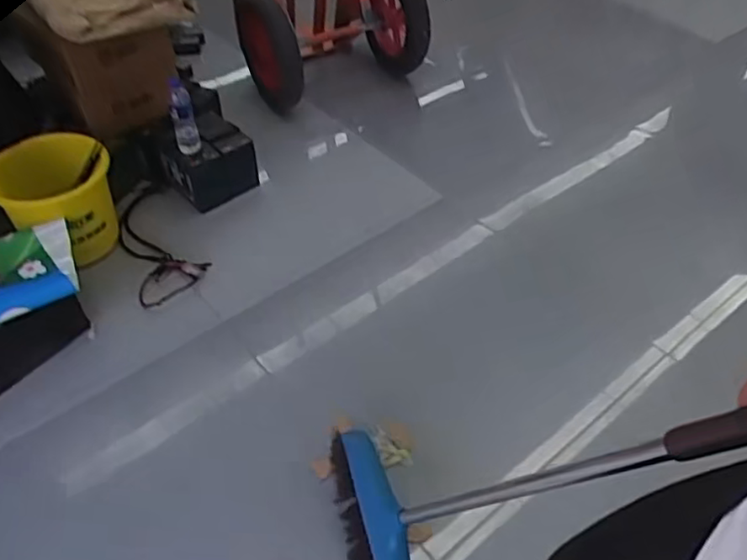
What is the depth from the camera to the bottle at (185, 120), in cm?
178.6
